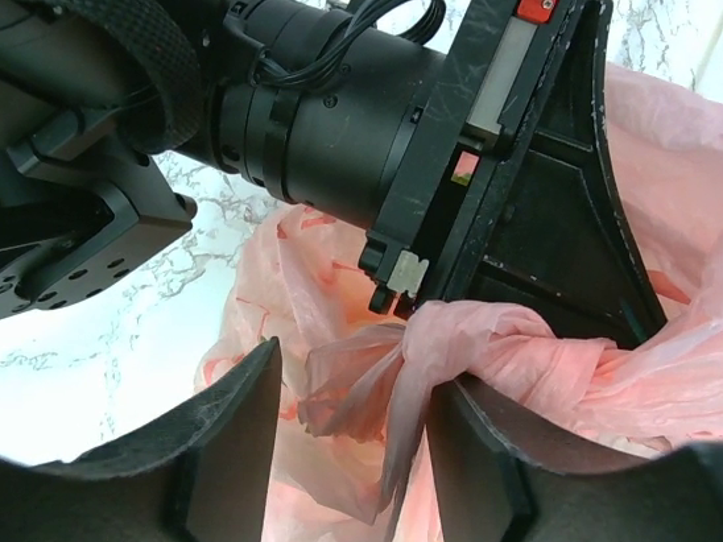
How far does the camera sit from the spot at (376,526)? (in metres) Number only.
0.138
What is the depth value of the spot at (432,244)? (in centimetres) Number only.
13.3
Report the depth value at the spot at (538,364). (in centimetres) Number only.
12.1
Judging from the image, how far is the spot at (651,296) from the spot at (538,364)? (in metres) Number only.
0.045
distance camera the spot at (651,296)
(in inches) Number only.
5.5
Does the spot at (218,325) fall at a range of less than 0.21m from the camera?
No
